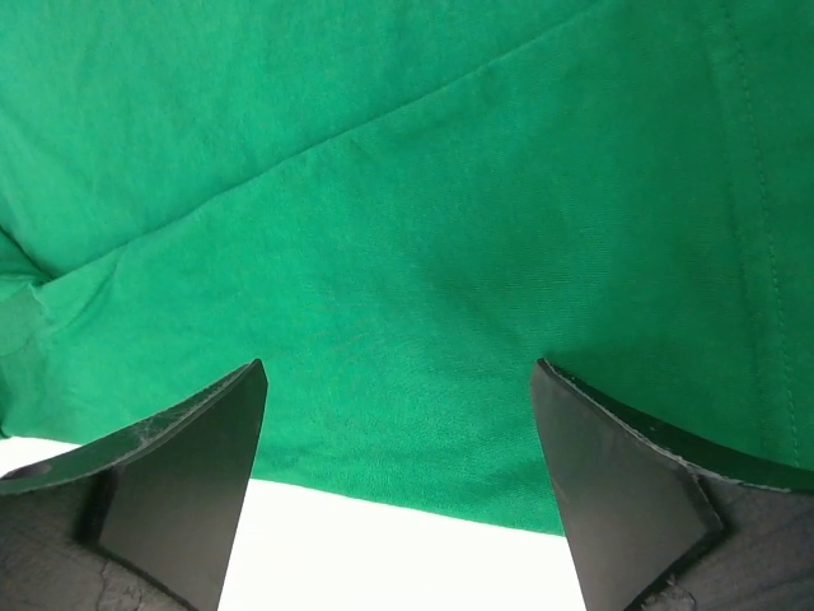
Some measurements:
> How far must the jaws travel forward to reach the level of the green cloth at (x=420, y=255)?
Approx. 3 cm
